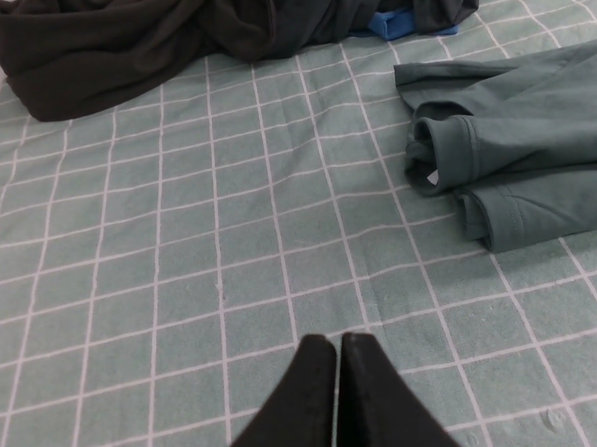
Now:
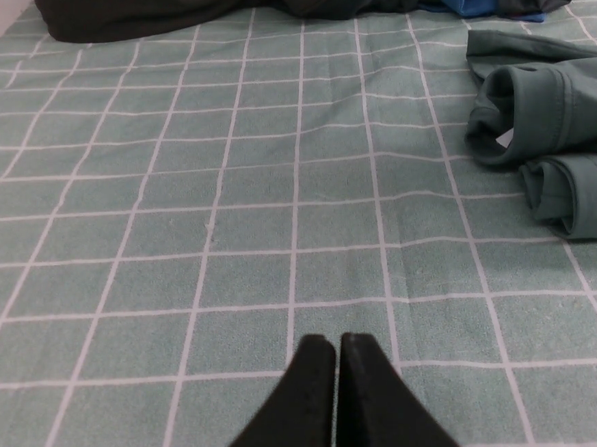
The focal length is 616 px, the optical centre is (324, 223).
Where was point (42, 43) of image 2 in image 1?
[27, 126]
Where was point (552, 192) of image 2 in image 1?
[473, 220]
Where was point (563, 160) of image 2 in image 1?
[478, 193]
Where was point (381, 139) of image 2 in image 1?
[339, 180]
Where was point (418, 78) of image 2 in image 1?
[359, 112]
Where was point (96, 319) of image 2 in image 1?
[153, 382]
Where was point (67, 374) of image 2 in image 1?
[144, 430]
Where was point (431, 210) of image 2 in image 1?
[387, 241]
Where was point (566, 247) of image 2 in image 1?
[492, 256]
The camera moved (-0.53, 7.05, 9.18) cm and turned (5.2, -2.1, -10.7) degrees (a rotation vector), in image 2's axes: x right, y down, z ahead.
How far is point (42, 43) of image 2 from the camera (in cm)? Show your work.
Match in image 1: (27, 126)
Lens distortion: small
With the camera's turn undone = (27, 126) rotated by (-5.2, 2.1, 10.7) degrees = (75, 134)
Disparity in y = 134 - 43 = 91 px
Pixels from centre = 134 - 223 = -89 px
Depth = (focal length * move down - pixels from centre * move ahead) / disparity = (616 * 7.05 - (-89) * 9.18) / 91 = (4342.8 - (-817.02)) / 91 = 5159.82 / 91 = 56.7 cm
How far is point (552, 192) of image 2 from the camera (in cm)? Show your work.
Match in image 1: (473, 220)
Lens distortion: small
With the camera's turn undone = (473, 220) rotated by (-5.2, 2.1, 10.7) degrees = (491, 306)
Disparity in y = 306 - 192 = 114 px
Pixels from centre = 306 - 223 = 83 px
Depth = (focal length * move down - pixels from centre * move ahead) / disparity = (616 * 7.05 - 83 * 9.18) / 114 = (4342.8 - 761.94) / 114 = 3580.86 / 114 = 31.4 cm
